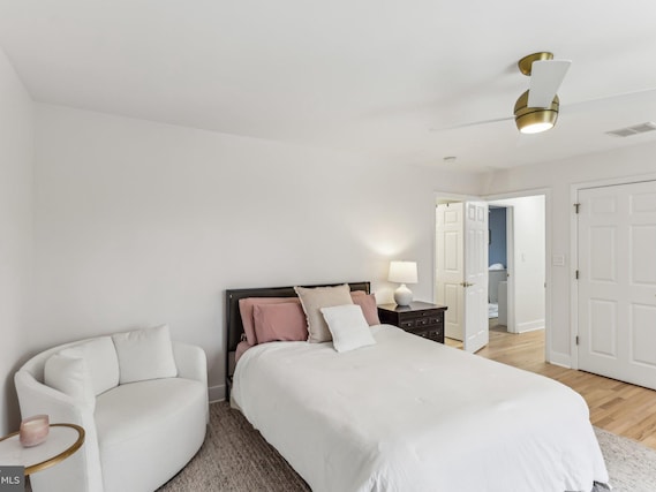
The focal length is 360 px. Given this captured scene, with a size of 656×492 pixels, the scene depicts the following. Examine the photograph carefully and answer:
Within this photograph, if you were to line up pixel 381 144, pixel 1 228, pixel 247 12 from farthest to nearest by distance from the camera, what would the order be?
1. pixel 381 144
2. pixel 1 228
3. pixel 247 12

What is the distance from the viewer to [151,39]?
1806 millimetres

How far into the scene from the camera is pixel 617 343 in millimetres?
3933

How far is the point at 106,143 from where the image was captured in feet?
9.09

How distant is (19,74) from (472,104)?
2.99 metres

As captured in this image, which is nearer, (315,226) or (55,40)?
(55,40)

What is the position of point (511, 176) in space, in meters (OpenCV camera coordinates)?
(2.42, -0.92, 4.83)

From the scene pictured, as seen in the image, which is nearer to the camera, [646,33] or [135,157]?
[646,33]

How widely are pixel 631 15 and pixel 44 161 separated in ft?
11.8

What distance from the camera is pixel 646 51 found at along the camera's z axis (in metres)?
1.97

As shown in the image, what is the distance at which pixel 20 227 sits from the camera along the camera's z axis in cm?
222

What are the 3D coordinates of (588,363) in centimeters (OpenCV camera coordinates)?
(293, 133, 415)

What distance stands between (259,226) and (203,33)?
1.90 meters

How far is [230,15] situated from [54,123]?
1866 mm

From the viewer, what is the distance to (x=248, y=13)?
161 centimetres

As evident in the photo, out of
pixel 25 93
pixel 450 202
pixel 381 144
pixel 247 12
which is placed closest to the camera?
pixel 247 12

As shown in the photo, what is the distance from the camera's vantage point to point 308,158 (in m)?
3.74

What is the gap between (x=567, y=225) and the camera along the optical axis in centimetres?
428

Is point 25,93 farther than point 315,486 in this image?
Yes

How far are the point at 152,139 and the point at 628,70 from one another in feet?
11.0

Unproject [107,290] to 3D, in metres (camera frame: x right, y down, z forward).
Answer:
(-1.75, 0.36, 2.76)

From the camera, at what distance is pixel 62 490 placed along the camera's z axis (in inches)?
65.9

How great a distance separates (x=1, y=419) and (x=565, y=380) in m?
4.80
